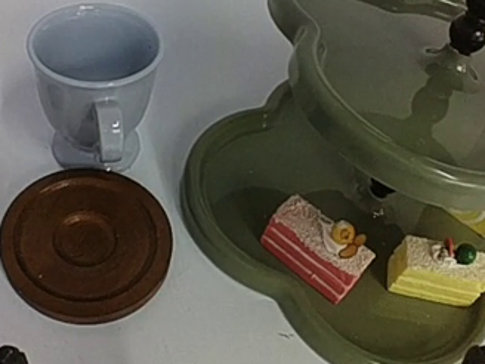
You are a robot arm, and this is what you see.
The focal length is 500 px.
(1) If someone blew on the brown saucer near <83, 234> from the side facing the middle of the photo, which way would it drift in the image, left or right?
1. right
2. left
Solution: 2
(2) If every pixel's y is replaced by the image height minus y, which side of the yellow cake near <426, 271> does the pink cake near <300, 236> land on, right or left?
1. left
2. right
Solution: 1
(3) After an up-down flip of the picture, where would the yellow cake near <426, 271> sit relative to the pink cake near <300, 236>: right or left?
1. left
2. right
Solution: 2
